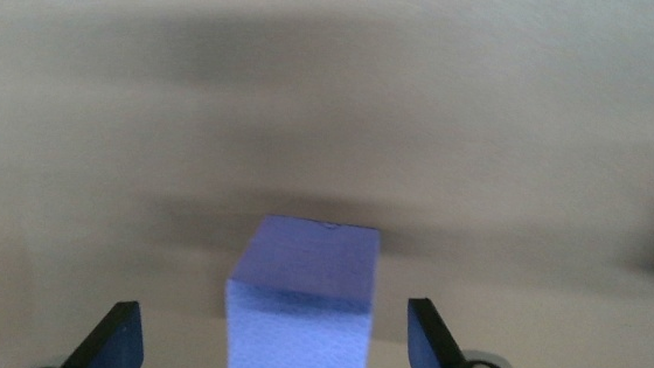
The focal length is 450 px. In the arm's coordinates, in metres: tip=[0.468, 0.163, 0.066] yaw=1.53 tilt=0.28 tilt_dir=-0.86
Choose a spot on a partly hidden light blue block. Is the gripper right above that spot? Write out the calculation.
Partly hidden light blue block: pixel (300, 285)
Spot straight below the gripper: (288, 273)
Error right in the image ≈ 0.005 m
Error up in the image ≈ -0.003 m
Image right, in the arm's axes = (cos(yaw), sin(yaw)) = (cos(1.53), sin(1.53)) = (0.041, 0.999)
Image up, in the arm's axes = (-sin(yaw), cos(yaw)) = (-0.999, 0.041)
Move = error right × image right + error up × image up = 0.005 × (0.041, 0.999) + (-0.003) × (-0.999, 0.041) = (0.003, 0.005) m
Target = tip + move = (0.468, 0.163) + (0.003, 0.005) = (0.471, 0.168) m
Distance to move = √(0.003² + 0.005²) = 0.006 m
Lined up (within 0.02 m)? 0.006 < 0.02, so yes
